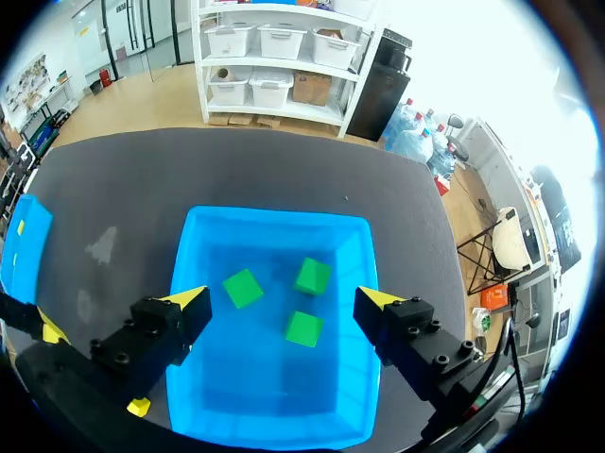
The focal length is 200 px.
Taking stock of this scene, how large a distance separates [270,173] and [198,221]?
0.15 m

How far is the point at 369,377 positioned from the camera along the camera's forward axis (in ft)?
0.39

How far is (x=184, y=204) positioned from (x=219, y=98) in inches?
52.81

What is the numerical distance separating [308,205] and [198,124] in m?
1.55

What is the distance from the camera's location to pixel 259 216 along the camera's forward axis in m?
0.17

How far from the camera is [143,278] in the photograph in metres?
0.19

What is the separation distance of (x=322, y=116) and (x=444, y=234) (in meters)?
1.31

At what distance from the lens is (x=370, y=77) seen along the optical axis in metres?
1.01

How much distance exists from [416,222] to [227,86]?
139.5cm

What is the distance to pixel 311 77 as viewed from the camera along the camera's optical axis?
115.7 cm

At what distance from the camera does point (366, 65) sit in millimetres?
904

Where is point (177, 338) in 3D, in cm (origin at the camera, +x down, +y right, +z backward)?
(4.8, -4.5, -6.0)

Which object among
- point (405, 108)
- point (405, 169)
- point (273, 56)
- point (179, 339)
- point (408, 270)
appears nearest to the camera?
point (179, 339)

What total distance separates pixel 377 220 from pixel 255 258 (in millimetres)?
177

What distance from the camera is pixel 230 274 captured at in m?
0.21

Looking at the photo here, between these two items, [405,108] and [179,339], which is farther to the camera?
[405,108]

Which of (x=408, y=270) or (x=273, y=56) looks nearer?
(x=408, y=270)

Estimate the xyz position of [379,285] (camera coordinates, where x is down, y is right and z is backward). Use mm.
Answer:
(82, 112, -225)

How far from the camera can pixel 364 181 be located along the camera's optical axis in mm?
301

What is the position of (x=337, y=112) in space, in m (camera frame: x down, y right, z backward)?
(-0.838, 0.369, -1.363)

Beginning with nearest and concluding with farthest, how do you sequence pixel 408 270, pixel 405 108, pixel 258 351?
pixel 258 351, pixel 408 270, pixel 405 108

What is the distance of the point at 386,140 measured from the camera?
141.5cm

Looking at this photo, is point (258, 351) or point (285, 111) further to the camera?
point (285, 111)
